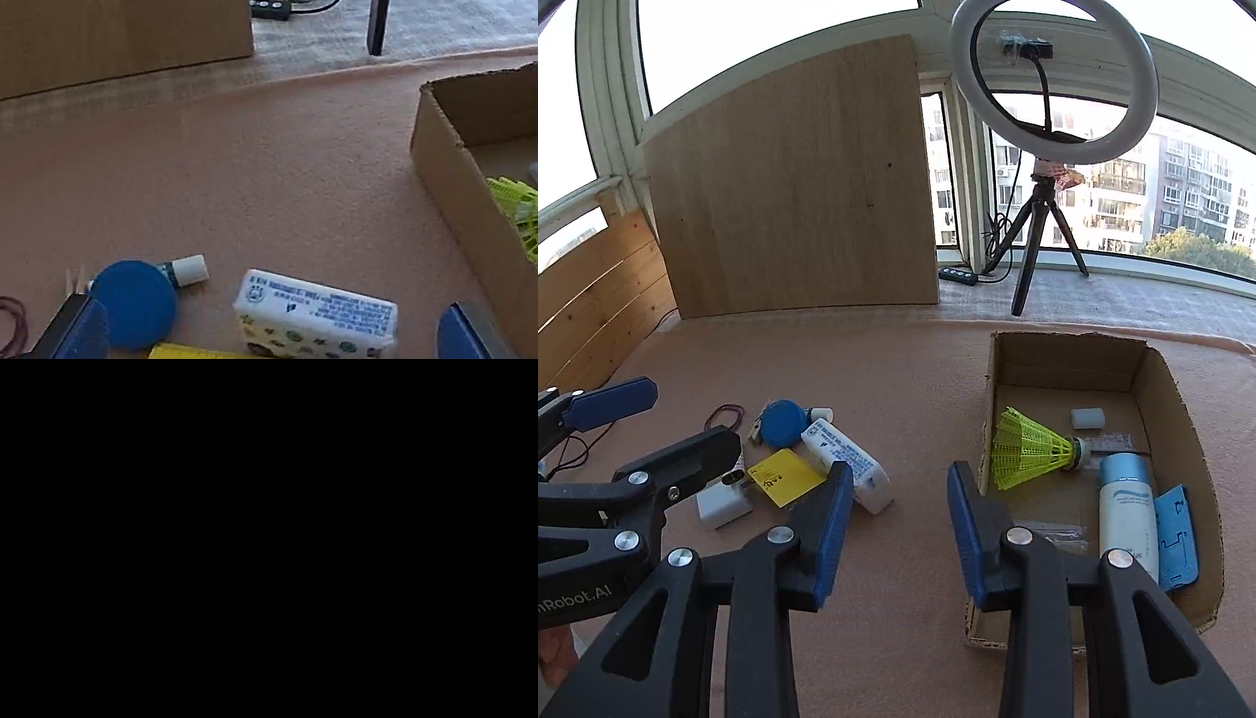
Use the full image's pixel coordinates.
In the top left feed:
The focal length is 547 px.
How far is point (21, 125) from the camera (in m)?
0.434
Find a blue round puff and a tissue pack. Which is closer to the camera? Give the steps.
Blue round puff: at (136, 306), depth ≈ 28.2 cm
Tissue pack: at (315, 326), depth ≈ 23.7 cm
Comparison: 23.7 < 28.2
Answer: tissue pack
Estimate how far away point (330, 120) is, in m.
0.426
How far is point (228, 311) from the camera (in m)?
0.302
